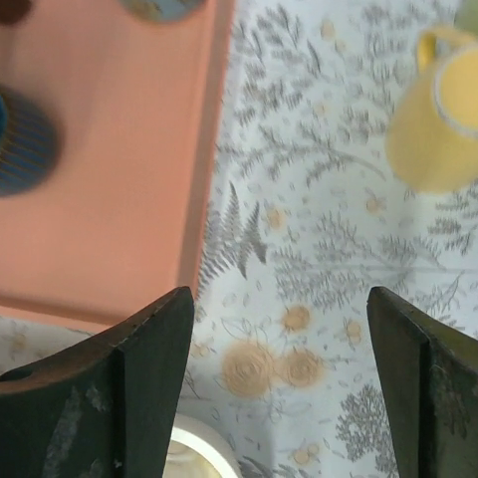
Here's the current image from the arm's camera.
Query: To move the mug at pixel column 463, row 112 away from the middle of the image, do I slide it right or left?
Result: Right.
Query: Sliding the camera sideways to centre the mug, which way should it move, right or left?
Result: Right.
